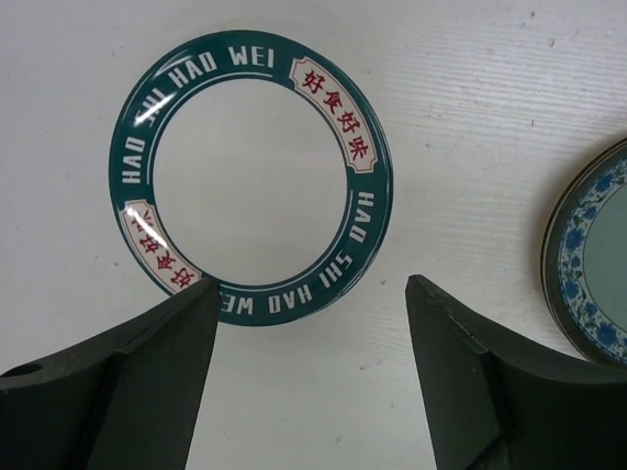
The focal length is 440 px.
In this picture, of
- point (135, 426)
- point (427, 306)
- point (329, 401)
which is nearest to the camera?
point (135, 426)

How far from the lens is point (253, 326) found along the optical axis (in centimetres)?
30.8

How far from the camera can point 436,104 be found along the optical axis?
0.253 metres

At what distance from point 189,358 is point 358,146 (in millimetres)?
175

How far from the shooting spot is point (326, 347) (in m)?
0.298

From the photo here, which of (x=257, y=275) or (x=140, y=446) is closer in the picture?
(x=140, y=446)

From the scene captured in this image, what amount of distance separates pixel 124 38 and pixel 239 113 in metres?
0.096

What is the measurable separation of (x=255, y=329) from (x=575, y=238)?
8.32 inches

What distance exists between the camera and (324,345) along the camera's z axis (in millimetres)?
298

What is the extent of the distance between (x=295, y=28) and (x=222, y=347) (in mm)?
221

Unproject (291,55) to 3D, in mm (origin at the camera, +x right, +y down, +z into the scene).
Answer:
(-13, -104, 250)

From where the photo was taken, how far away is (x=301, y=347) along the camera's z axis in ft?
0.993

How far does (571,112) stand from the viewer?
238mm

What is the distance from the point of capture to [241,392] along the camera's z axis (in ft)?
1.051

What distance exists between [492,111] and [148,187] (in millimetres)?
221

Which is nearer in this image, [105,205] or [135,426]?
[135,426]

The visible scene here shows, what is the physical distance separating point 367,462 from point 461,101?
253 millimetres

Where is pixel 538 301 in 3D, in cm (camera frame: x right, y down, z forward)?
(13.8, 4.1, 26.2)

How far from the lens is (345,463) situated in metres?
0.313

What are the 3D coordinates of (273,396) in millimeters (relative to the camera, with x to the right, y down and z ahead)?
(-28, 117, 315)

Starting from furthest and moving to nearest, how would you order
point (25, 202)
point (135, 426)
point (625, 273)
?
point (25, 202) → point (625, 273) → point (135, 426)

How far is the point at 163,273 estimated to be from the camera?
297mm

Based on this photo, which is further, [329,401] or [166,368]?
[329,401]
